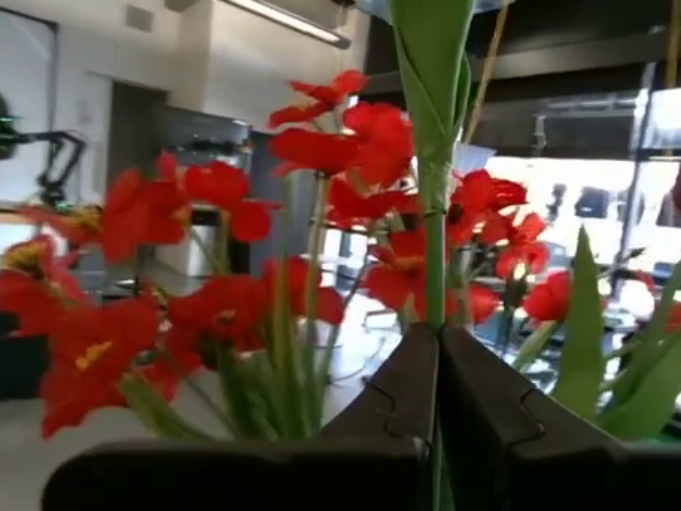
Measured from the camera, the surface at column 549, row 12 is 360.1cm away.
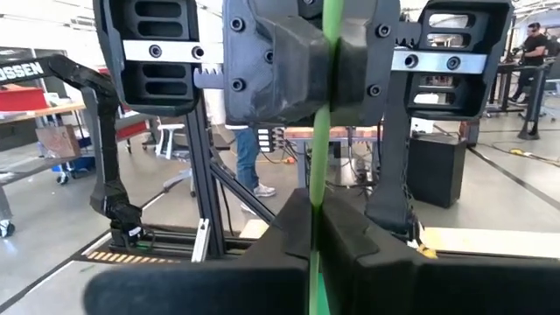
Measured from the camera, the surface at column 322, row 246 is 8.8cm away.
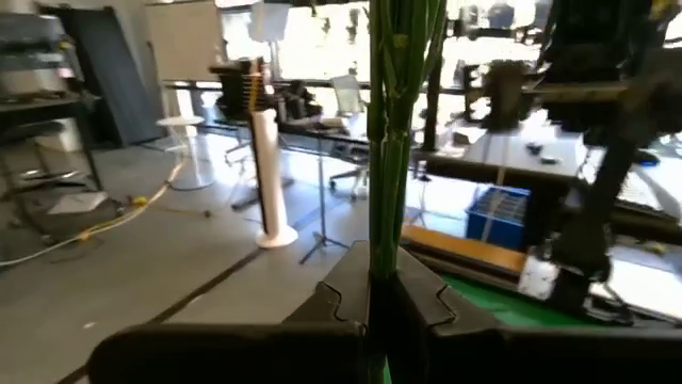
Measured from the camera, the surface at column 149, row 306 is 188.6cm away.
